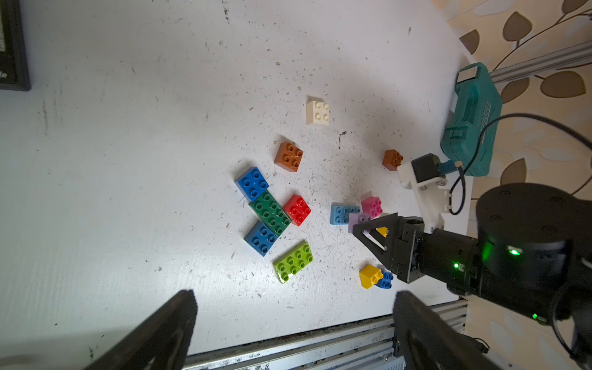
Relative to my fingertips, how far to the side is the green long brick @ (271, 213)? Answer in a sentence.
My estimate is 1.3 inches left.
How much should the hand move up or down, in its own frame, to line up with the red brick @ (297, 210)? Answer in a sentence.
You'd move 3.2 inches down.
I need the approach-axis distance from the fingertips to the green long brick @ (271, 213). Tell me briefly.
About 7.2 inches, forward only.
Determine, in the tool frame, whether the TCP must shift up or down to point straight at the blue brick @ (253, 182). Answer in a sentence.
Move the gripper down.
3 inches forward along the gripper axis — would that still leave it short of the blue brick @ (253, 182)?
yes
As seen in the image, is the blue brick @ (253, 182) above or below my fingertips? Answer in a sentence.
The blue brick @ (253, 182) appears above the fingertips in the image.
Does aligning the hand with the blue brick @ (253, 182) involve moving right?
no
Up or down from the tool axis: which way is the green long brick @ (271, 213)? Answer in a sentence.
Shift down.
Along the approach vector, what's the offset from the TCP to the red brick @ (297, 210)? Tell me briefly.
Close to 7.7 inches.
